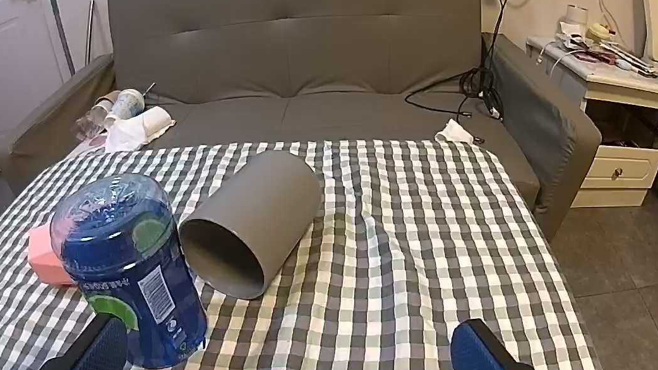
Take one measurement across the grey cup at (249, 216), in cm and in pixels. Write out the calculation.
True span ≈ 6.6 cm
Edge pixels: (220, 187), (288, 256)
Apparent span = sqrt((288 - 220)^2 + (256 - 187)^2) = 97 px
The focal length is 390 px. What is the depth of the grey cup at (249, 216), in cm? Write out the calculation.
Depth = focal length * true span / apparent span = 390 * 6.6 / 97 = 26.5 cm
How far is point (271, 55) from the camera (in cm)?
107.4
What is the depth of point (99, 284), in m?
0.179
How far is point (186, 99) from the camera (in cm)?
116.0
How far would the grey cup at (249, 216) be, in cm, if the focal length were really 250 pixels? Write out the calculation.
Depth = focal length * true span / apparent span = 250 * 6.6 / 97 = 17.0 cm
